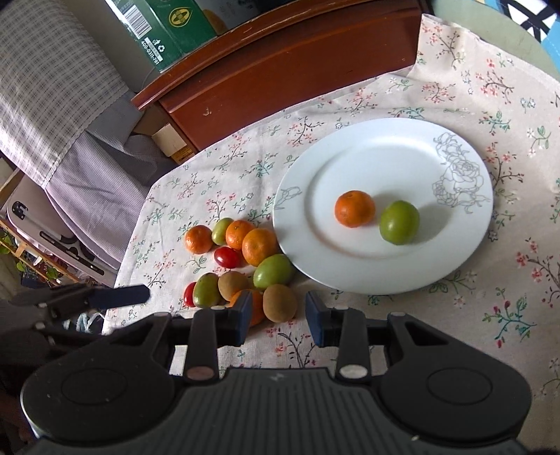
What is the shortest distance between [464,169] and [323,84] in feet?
0.810

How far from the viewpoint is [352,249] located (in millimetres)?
199

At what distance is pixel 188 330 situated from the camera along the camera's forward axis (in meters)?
0.087

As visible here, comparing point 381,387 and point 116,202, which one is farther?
point 116,202

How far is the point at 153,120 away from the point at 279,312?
2.083ft

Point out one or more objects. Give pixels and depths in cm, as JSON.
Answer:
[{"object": "brown kiwi", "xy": [279, 302], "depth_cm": 18.4}, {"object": "white plate", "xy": [451, 252], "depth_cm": 15.0}, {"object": "wooden cabinet", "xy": [280, 70], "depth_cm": 31.8}]

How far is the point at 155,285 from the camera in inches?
11.78

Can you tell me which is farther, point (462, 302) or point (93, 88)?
point (93, 88)

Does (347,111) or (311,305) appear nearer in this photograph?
(311,305)

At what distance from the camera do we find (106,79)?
1.531 ft

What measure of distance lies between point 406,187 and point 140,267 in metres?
0.349

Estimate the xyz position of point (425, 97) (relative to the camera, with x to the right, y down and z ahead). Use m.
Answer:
(0.196, -0.181, 0.265)

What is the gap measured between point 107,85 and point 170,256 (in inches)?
20.45

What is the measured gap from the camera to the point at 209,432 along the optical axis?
38mm

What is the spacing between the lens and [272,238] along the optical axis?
0.736ft

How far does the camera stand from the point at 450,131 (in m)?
0.201

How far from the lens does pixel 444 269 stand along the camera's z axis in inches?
5.73

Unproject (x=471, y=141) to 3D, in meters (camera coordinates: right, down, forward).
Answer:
(0.199, -0.096, 0.197)
